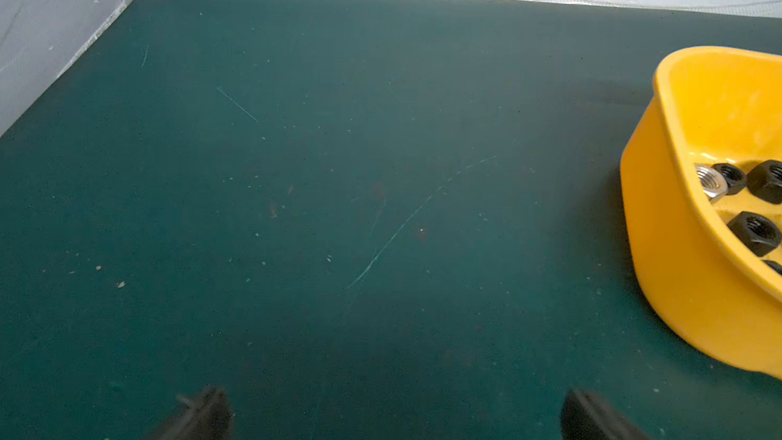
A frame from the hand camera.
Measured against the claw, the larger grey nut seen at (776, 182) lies right.
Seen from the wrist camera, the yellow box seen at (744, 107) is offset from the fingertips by 21.1 centimetres right.
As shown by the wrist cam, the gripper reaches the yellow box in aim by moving up.
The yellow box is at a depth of 21.4 centimetres.
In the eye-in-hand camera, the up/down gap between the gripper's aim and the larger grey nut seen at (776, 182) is 0.6 centimetres up.
